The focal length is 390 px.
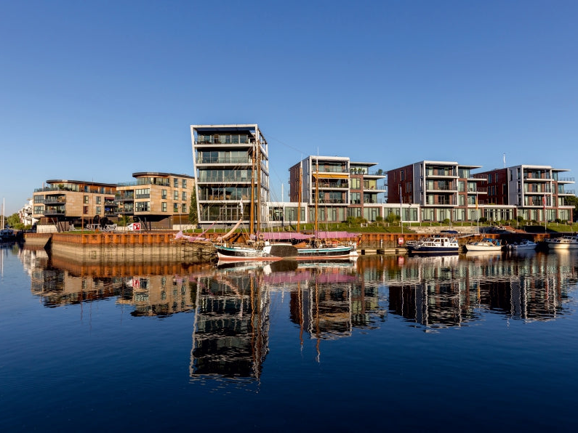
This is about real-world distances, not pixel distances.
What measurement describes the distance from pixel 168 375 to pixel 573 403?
15.8 m

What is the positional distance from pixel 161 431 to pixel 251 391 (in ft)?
12.5

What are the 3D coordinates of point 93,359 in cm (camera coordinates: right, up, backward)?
(-958, -705, -1924)

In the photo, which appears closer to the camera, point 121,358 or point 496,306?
point 121,358

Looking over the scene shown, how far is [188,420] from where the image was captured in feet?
43.3

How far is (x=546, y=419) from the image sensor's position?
1311cm

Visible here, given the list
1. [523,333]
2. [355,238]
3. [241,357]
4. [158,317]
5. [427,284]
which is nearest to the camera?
[241,357]

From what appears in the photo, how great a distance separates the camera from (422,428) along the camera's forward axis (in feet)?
41.3

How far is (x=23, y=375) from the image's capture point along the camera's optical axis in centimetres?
1722

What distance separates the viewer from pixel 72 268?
61242mm

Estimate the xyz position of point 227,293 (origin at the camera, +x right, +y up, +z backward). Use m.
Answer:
(-5.83, -7.27, -37.03)

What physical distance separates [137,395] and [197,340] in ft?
22.9

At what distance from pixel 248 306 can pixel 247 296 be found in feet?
15.0

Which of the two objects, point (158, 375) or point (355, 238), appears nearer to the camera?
point (158, 375)

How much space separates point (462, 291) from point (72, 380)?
32953 millimetres

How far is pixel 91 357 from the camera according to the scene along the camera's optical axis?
64.5 ft

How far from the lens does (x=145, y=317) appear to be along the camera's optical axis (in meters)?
28.0

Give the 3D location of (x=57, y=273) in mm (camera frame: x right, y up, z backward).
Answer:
(-32317, -8025, -54897)

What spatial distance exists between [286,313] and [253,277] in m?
19.4

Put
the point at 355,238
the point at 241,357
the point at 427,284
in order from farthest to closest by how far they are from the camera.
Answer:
the point at 355,238
the point at 427,284
the point at 241,357

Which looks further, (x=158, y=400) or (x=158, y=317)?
(x=158, y=317)

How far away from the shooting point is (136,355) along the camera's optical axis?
64.7 ft

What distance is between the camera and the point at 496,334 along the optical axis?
75.3 feet
